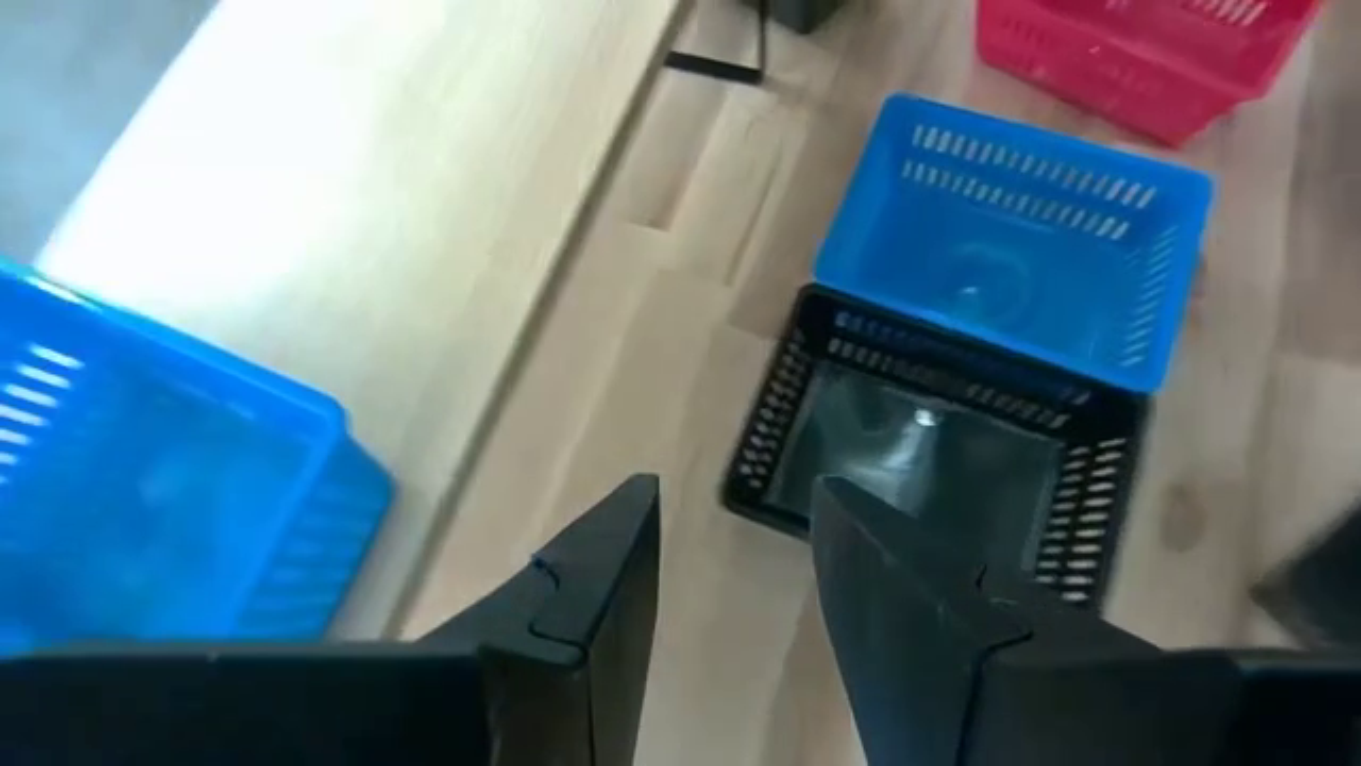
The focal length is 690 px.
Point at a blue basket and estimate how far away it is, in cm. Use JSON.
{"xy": [1013, 235], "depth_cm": 37.5}
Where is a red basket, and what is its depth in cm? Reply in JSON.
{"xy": [1160, 62], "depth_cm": 33.8}
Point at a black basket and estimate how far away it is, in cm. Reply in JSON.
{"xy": [943, 364], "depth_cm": 32.8}
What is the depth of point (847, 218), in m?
0.337
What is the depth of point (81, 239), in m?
0.261
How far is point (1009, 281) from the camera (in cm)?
36.7
